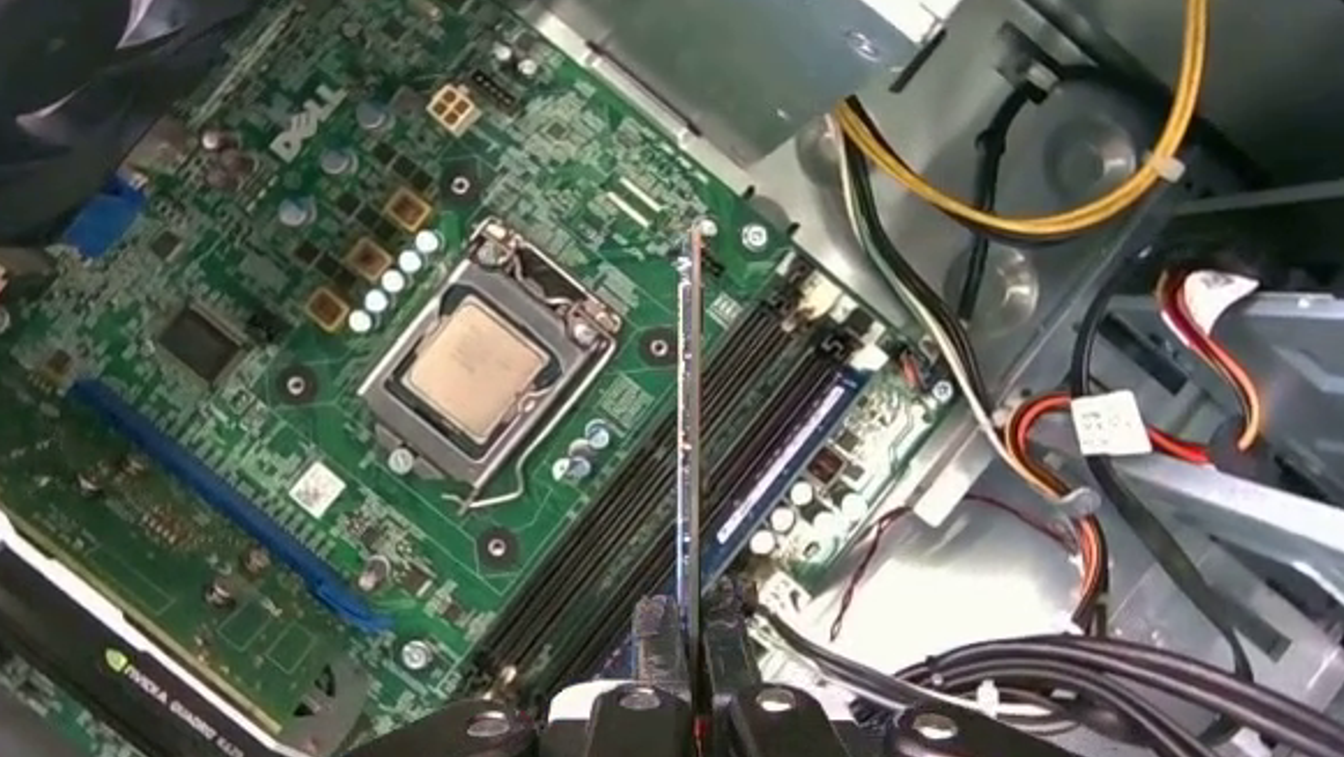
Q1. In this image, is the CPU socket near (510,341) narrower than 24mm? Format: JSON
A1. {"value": false}

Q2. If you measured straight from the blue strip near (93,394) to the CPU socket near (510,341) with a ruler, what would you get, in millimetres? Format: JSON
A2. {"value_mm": 116}

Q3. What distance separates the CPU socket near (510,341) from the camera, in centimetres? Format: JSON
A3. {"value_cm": 26.1}

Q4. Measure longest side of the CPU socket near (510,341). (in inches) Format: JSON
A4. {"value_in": 2.7}

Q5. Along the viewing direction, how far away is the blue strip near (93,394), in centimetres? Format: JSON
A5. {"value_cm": 25.2}

